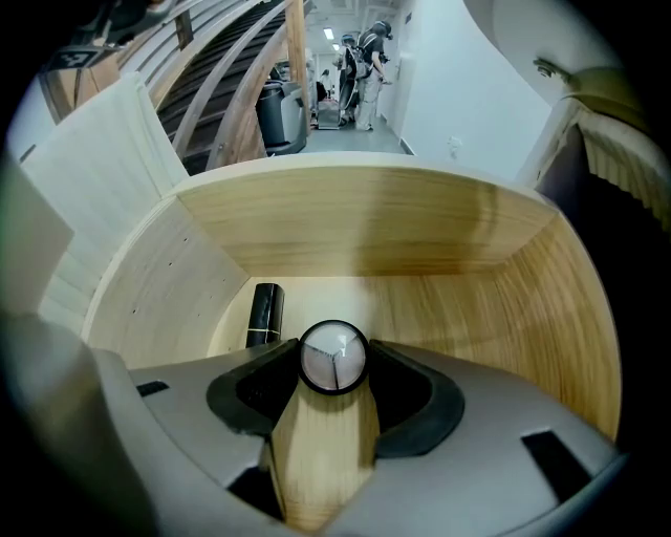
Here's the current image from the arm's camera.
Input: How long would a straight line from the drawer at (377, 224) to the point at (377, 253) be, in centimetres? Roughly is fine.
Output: approx. 3 cm
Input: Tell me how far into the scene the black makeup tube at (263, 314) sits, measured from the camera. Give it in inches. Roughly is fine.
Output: approx. 4 in
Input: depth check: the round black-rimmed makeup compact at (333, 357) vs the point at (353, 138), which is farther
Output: the point at (353, 138)
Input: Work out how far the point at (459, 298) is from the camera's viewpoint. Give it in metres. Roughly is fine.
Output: approx. 0.13 m
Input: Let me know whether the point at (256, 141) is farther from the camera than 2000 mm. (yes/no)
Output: no
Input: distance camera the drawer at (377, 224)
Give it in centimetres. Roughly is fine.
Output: approx. 9 cm
